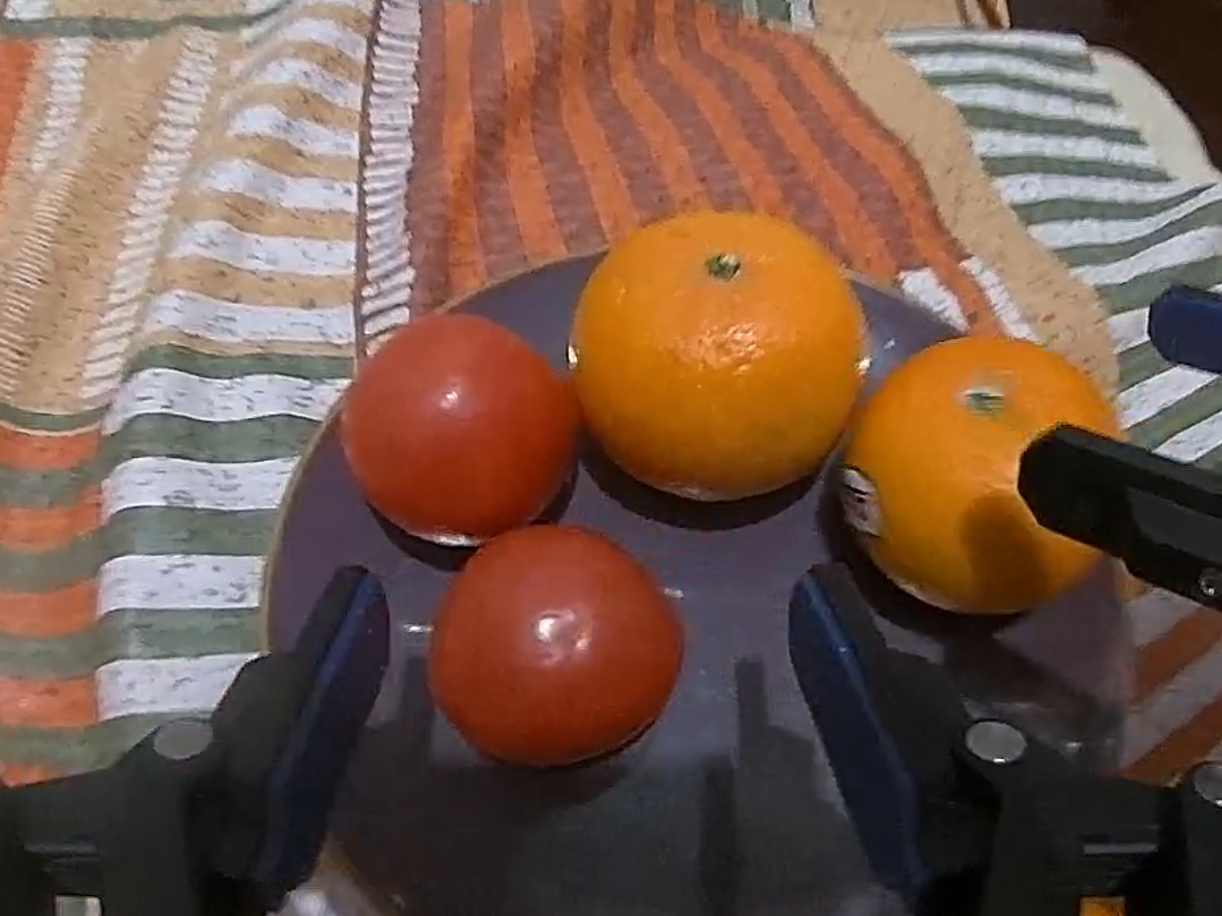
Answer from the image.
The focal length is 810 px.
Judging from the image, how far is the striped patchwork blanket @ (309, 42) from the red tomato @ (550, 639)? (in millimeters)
219 millimeters or so.
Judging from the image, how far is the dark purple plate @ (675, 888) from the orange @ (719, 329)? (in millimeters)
110 millimeters or so.
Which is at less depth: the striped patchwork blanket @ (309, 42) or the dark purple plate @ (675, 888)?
The dark purple plate is closer to the camera.
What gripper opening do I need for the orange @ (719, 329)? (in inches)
Probably around 2.4 inches.
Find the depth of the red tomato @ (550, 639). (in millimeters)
130 millimeters, roughly.
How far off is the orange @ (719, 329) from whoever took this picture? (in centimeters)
15.8 centimeters, roughly.
